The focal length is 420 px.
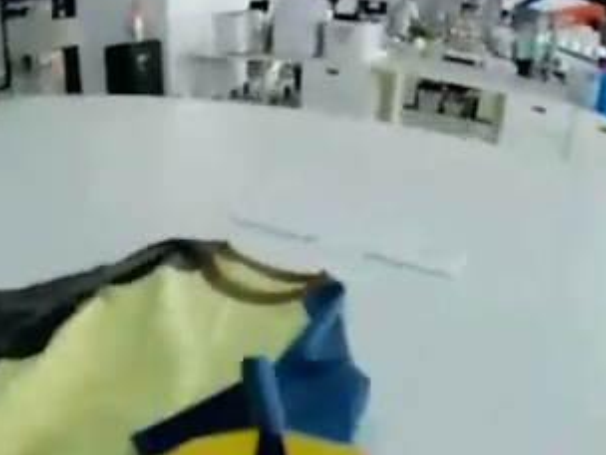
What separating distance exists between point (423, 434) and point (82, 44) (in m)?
3.548

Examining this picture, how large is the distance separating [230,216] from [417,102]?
464.6cm

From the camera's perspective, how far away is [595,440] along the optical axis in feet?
0.819

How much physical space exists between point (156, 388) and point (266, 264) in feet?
0.643

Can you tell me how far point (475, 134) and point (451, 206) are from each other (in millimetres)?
3859

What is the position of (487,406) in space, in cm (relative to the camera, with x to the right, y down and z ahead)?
(15.2, 14.1, 29.3)

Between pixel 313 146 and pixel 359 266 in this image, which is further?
pixel 313 146

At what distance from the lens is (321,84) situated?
7.954ft

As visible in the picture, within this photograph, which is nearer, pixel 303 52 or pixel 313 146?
pixel 313 146

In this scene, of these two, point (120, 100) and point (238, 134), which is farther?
point (120, 100)

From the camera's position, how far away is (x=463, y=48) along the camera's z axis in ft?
17.081

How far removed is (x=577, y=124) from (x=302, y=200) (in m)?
2.014

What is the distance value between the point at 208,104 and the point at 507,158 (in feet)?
2.763

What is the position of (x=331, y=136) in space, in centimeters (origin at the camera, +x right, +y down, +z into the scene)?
(6.5, -19.9, 90.9)

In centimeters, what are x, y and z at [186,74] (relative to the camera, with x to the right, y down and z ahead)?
(-83.1, -112.1, 283.1)

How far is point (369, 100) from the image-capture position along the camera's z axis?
2465 mm

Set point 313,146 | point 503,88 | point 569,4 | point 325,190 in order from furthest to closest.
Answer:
point 569,4, point 503,88, point 313,146, point 325,190

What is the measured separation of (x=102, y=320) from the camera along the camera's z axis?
1.165 feet

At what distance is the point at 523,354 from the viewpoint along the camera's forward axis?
34.4 cm

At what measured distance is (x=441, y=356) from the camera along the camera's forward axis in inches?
13.55

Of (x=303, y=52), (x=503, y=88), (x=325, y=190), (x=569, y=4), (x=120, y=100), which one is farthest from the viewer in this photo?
(x=569, y=4)

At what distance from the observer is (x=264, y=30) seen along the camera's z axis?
2598mm

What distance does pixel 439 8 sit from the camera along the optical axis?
579.3cm
